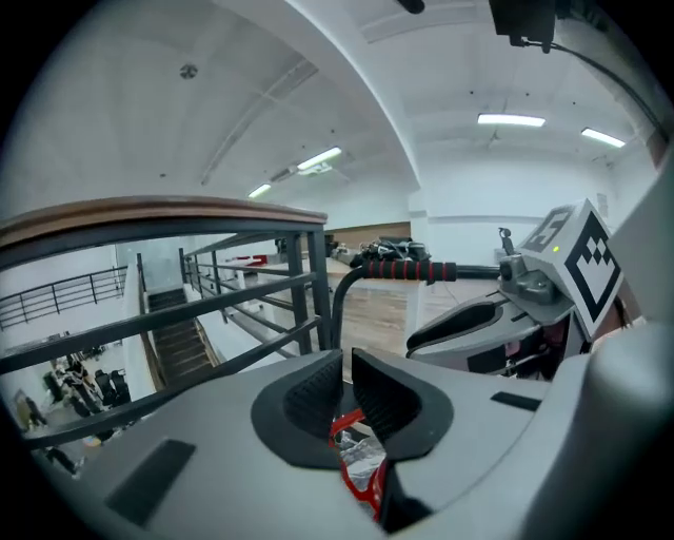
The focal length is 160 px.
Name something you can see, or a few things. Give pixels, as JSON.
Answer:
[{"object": "red handle", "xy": [363, 484]}]

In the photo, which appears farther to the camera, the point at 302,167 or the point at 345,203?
the point at 345,203

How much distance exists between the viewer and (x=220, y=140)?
2.50m

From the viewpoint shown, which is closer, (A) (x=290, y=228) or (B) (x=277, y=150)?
(A) (x=290, y=228)

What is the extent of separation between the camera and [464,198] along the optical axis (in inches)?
114.93

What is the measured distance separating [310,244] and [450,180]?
4.03 metres

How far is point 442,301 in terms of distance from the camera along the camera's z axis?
2.18 metres

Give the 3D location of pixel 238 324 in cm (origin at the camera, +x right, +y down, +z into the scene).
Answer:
(-99.5, 52.0, 132.1)

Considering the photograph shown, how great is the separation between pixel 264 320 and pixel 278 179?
4.19 m

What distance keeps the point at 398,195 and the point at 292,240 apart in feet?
12.88

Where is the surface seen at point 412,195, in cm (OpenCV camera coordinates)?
(162.5, -174.4, 340.5)

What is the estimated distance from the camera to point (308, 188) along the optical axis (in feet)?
17.23

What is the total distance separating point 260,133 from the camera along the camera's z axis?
2547mm

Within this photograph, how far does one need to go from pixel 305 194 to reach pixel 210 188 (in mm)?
3513

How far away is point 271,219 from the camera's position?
404 mm

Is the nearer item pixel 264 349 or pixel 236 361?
pixel 236 361

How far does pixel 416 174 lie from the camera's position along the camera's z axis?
8.729 ft

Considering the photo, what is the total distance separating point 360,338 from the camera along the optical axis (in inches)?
58.71
